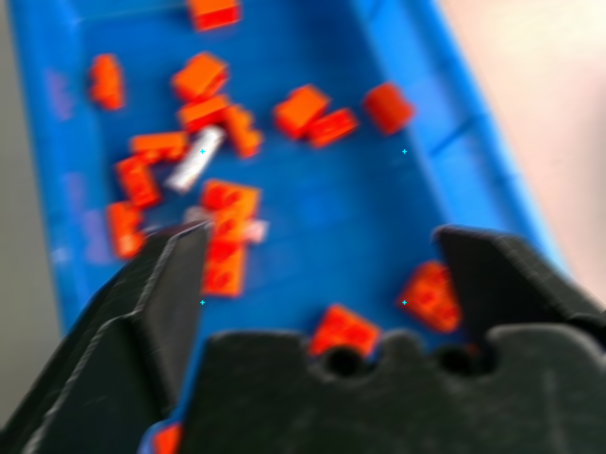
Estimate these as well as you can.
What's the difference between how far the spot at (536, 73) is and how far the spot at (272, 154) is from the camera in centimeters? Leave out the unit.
5.0

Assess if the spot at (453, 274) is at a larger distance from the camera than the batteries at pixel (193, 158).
no

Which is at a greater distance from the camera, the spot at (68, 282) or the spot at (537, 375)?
spot at (68, 282)

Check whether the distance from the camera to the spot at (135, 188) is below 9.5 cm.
no

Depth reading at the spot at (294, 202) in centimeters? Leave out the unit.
24.1

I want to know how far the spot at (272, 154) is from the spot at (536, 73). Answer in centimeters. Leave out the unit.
22.8

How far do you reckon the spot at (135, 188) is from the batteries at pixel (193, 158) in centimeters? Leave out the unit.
3.8

